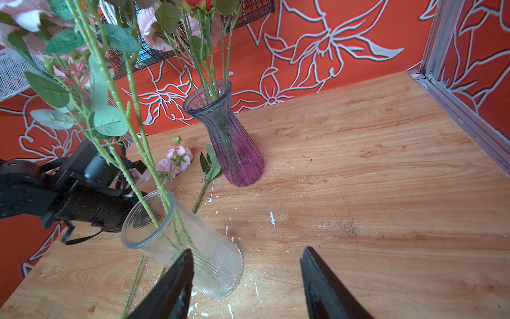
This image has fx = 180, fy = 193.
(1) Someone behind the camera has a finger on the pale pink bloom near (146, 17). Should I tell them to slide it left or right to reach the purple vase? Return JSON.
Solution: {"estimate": "right"}
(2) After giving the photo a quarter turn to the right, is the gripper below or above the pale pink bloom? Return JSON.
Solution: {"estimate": "below"}
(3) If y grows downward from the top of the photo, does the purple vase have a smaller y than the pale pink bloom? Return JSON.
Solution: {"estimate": "no"}
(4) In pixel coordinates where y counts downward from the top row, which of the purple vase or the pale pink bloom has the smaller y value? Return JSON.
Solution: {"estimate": "the pale pink bloom"}
